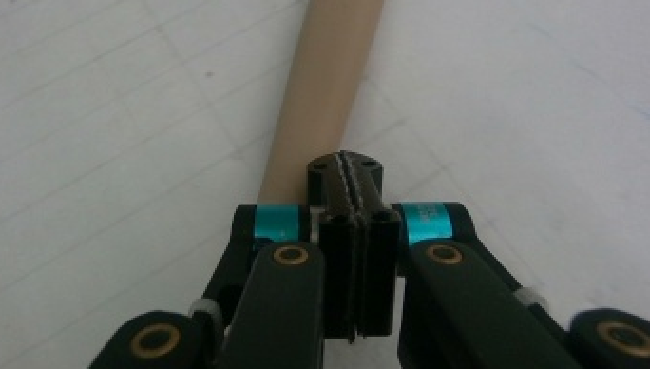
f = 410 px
the depth at pixel column 291, row 141? (Unit: centimetres) Number only.
10.2
I need to know if pixel column 392, row 174 is closer than 30 cm to the camera. Return a boolean.
True
In this picture, how far from the camera is pixel column 445, row 225? (Unit: centimetres) Number only.
8.2
